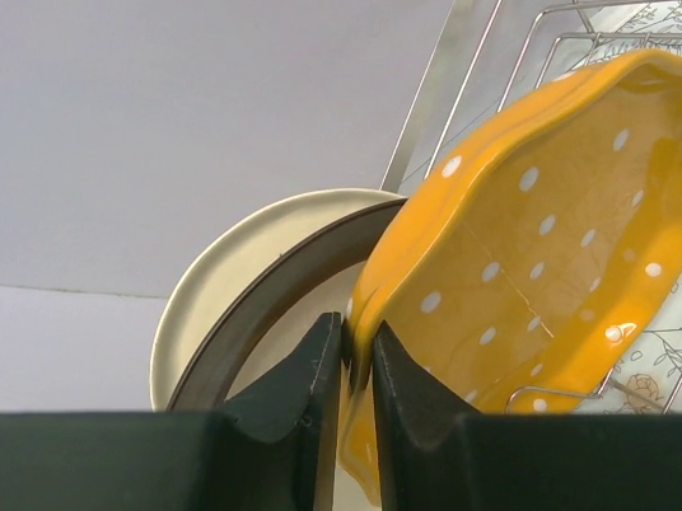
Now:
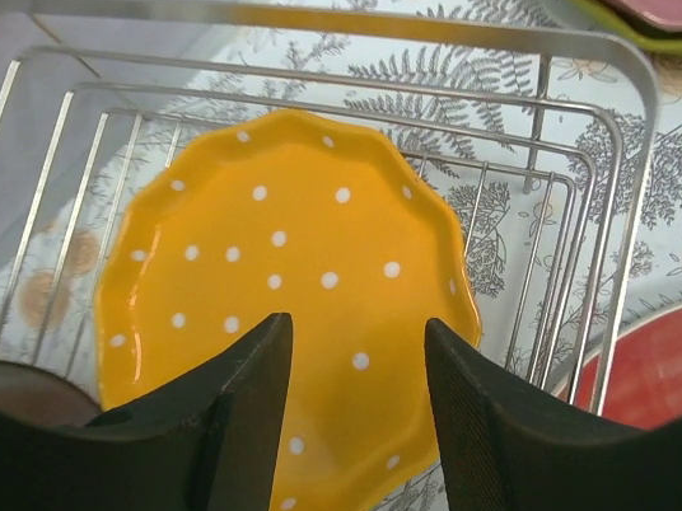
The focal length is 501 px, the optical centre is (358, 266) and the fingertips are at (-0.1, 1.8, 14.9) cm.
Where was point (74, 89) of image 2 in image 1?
[545, 11]
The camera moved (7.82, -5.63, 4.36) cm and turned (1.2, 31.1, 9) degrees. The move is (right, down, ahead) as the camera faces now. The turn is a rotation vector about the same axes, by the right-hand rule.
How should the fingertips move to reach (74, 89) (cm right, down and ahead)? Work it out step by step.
Match in image 1: (545, 11)
Lens distortion: small
Corrected for the turn = (545, 11) rotated by (-1.2, -31.1, -9) degrees = (225, 27)
Shift in x = 225 - 74 = 151 px
Pixels from centre = 225 - 358 = -133 px
Depth = (focal length × move right - pixels from centre × move ahead) / shift = (501 × 7.82 - (-133) × 4.36) / 151 = (3917.82 - (-579.88)) / 151 = 4497.7 / 151 = 29.8 cm
Right of the camera ≈ -17.2 cm
Down from the camera ≈ -10.7 cm
Offset = (right, down, depth) - fingertips = (-17.2, -10.7, 29.8) - (-0.1, 1.8, 14.9) = (-17.1, -12.5, 14.9) cm
Between the fingers? no
